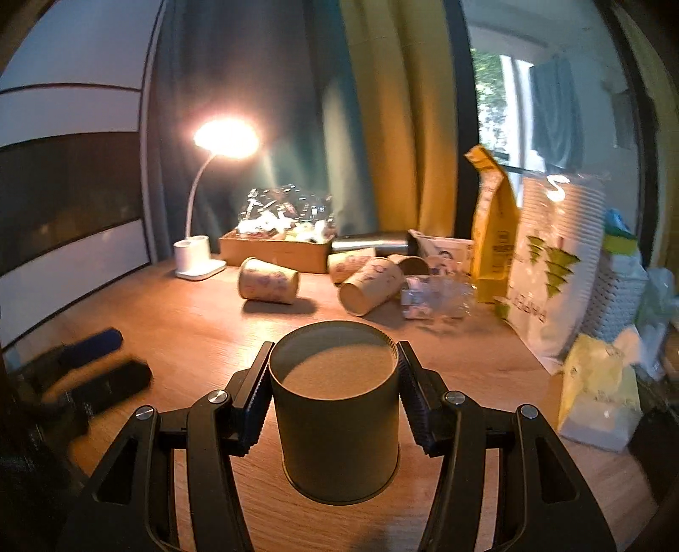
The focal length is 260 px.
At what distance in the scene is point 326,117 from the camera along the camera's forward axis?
0.473 metres

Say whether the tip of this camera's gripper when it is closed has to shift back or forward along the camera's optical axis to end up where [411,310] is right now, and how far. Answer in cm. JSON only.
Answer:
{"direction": "forward", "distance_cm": 22.6}

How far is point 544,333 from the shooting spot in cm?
24.1

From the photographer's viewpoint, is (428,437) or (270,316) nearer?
(428,437)

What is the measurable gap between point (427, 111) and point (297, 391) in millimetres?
528

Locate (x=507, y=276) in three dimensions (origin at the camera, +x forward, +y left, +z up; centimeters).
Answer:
(36.3, -28.2, 0.4)

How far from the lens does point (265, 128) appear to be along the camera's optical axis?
0.538m

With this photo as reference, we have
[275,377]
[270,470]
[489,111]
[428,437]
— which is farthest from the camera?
[489,111]

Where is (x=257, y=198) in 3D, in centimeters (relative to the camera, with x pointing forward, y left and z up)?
(59.2, 18.9, 19.3)

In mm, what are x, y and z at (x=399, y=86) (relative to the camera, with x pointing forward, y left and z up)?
(393, -124, 370)

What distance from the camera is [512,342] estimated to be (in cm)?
28.6

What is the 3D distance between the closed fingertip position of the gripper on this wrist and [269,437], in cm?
12.3

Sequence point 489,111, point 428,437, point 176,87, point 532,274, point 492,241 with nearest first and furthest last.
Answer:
point 428,437 < point 532,274 < point 492,241 < point 176,87 < point 489,111

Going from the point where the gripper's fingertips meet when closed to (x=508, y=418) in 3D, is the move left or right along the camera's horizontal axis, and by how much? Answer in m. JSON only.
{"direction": "right", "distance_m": 0.056}

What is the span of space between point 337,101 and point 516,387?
1.803 feet

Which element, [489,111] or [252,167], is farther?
[489,111]

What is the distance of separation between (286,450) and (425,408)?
68 millimetres

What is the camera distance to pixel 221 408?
2.71 inches

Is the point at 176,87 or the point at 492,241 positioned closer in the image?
the point at 492,241

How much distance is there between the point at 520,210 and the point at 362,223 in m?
0.331

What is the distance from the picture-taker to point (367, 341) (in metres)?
0.108

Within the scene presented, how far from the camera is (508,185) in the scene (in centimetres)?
32.3

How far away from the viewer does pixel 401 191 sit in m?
0.506

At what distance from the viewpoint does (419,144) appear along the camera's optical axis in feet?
1.493

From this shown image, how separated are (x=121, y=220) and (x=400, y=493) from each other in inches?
29.32

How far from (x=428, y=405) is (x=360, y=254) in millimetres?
398

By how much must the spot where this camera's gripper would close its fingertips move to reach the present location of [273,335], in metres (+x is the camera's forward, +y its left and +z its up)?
(0.200, 0.082, -0.038)
